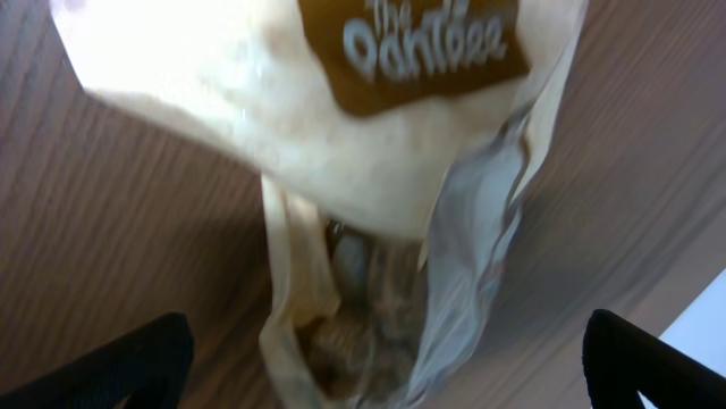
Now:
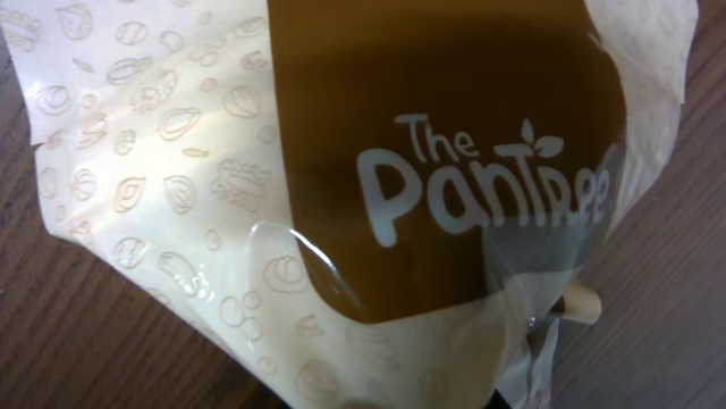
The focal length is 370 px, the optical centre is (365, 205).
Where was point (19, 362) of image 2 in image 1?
[122, 221]
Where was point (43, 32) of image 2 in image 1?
out of view
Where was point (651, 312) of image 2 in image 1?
[593, 174]
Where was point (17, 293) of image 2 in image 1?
[115, 165]
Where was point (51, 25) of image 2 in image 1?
out of view
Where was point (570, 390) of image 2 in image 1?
[533, 243]
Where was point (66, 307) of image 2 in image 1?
[149, 175]
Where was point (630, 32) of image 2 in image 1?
out of view
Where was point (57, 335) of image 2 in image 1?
[145, 199]
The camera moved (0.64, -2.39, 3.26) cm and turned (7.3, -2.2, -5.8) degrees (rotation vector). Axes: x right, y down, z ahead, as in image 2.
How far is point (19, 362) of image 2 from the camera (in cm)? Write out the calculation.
In image 1: (122, 221)
Lens distortion: small
Without the rotation = (122, 221) rotated by (-7.3, 2.2, 5.8) degrees = (137, 244)
Parallax in x = 137 - 19 = 118 px
Pixels from centre = 137 - 365 = -228 px
Depth = (focal length * move right - pixels from centre * move ahead) / parallax = (370 * 0.64 - (-228) * 3.26) / 118 = (236.8 - (-743.28)) / 118 = 980.08 / 118 = 8.3 cm
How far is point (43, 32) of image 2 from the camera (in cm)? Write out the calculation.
In image 1: out of view, so can't triangulate
Depth: about 6.4 cm
